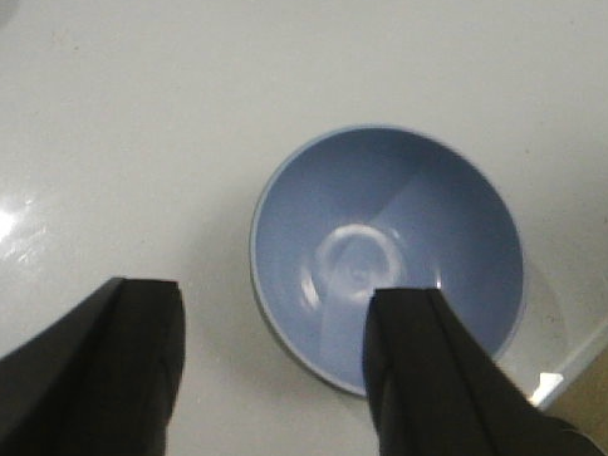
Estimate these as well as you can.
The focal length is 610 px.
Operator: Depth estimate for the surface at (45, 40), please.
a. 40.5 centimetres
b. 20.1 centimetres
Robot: a. 40.5 centimetres
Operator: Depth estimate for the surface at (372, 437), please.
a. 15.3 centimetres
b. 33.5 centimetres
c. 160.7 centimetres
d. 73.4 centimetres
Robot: b. 33.5 centimetres
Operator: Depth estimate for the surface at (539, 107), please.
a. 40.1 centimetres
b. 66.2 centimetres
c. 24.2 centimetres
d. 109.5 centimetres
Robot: a. 40.1 centimetres
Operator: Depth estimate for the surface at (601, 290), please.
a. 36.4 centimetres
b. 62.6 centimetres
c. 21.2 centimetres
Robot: a. 36.4 centimetres
